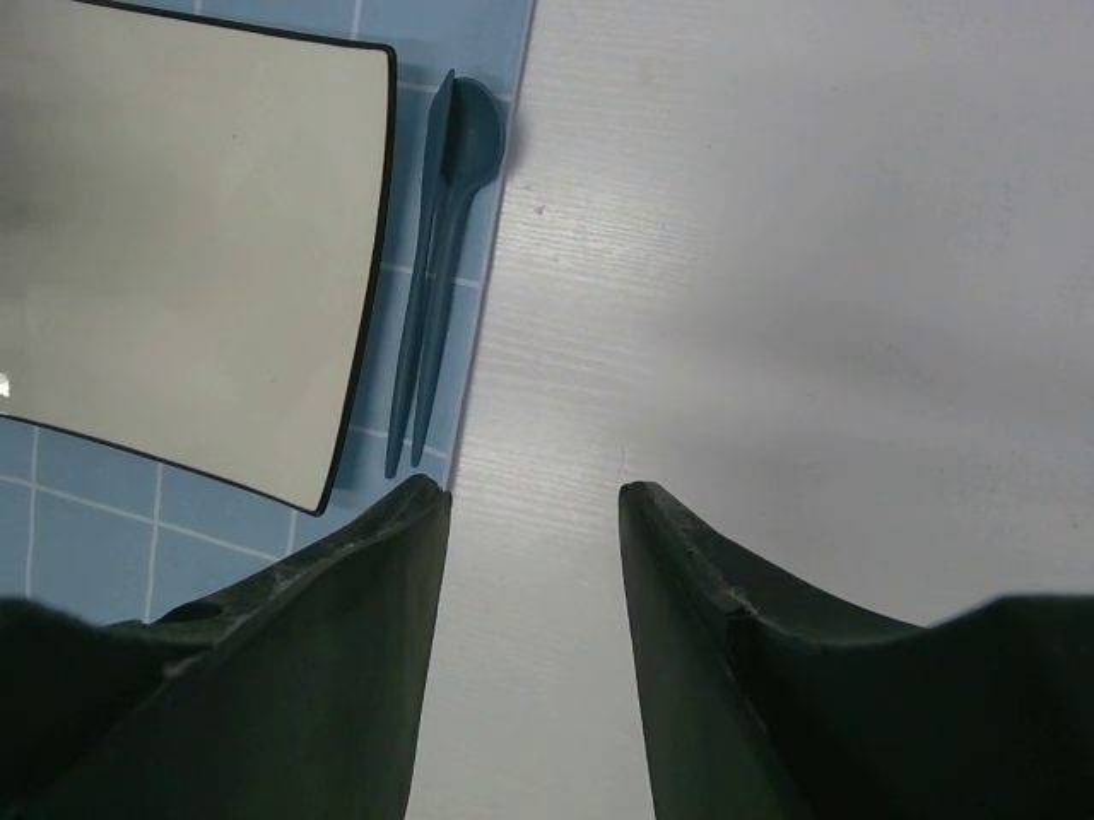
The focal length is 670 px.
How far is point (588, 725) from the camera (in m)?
0.34
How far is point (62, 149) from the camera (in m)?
0.34
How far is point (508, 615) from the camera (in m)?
0.34
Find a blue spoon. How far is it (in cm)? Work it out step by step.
Position in the image: (441, 103)
Opposite edges: (395, 471), (445, 78)
Size in the image = sqrt((445 - 395)**2 + (471 - 78)**2) = 396 px
True size ~ 18.2 cm
Distance = focal length * true size / size in the image = 670 * 18.2 / 396 = 30.8 cm
